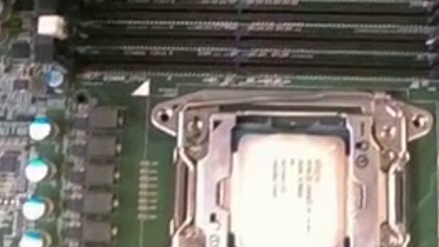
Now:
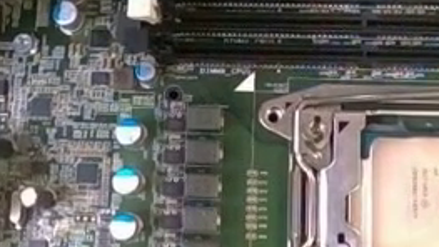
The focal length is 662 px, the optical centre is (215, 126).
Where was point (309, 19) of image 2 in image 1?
[194, 34]
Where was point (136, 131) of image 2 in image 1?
[45, 128]
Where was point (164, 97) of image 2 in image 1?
[73, 100]
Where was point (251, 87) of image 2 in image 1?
[145, 92]
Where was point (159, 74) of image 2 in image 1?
[69, 81]
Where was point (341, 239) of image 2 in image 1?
[213, 218]
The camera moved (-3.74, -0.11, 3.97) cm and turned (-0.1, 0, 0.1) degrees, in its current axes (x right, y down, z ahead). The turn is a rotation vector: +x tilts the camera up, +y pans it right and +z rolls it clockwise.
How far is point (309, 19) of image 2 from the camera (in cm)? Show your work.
In image 1: (194, 34)
Lens distortion: small
With the camera's turn undone = (194, 34) rotated by (0.1, 0, -0.1) degrees = (194, 33)
Parallax in x = 194 - 309 = -115 px
Pixels from centre = 194 - 215 = -21 px
Depth = (focal length * move right - pixels from centre * move ahead) / parallax = (662 * (-3.74) - (-21) * 3.97) / (-115) = (-2475.88 - (-83.37)) / (-115) = -2392.51 / (-115) = 20.8 cm
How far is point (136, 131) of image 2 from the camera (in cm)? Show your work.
In image 1: (45, 128)
Lens distortion: small
With the camera's turn undone = (45, 128) rotated by (0.1, 0, -0.1) degrees = (45, 127)
Parallax in x = 45 - 136 = -91 px
Pixels from centre = 45 - 215 = -170 px
Depth = (focal length * move right - pixels from centre * move ahead) / parallax = (662 * (-3.74) - (-170) * 3.97) / (-91) = (-2475.88 - (-674.9)) / (-91) = -1800.98 / (-91) = 19.8 cm
